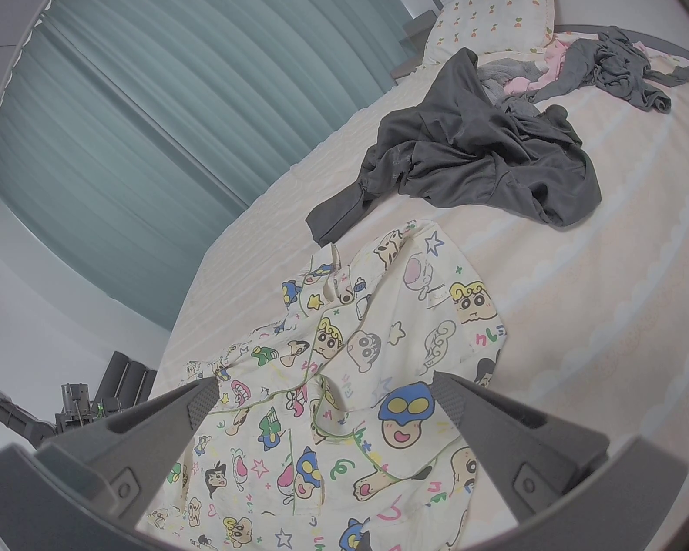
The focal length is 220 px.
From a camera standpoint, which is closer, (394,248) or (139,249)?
(394,248)

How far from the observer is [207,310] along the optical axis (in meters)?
0.623

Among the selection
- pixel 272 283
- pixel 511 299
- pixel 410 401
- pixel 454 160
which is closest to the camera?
pixel 410 401

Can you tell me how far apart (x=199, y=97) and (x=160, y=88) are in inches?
10.61

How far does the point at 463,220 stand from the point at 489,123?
0.115 metres

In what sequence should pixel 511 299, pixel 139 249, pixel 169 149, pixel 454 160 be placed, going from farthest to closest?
pixel 139 249 → pixel 169 149 → pixel 454 160 → pixel 511 299

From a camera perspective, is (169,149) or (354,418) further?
(169,149)

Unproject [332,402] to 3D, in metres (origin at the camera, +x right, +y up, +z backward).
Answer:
(-0.010, -0.130, -0.213)

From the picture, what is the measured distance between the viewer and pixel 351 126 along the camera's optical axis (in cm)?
88.8

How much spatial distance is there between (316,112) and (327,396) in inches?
58.08

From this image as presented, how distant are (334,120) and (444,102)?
1.226 m

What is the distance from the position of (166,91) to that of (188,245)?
1.094 m

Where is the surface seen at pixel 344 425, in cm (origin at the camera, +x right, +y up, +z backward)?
(0.2, -13.5, -18.4)

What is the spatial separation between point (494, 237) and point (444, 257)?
0.063 m

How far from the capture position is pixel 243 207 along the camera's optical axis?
1.414 metres

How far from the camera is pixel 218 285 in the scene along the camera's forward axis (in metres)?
0.692

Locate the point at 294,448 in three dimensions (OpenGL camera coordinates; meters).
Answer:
(-0.050, -0.190, -0.207)

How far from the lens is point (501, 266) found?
0.198 m

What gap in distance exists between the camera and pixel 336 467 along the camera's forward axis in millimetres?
156

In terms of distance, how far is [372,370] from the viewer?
0.724 feet

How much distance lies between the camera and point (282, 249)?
527mm

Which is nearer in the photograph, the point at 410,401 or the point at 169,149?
the point at 410,401

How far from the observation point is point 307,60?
3.176 ft
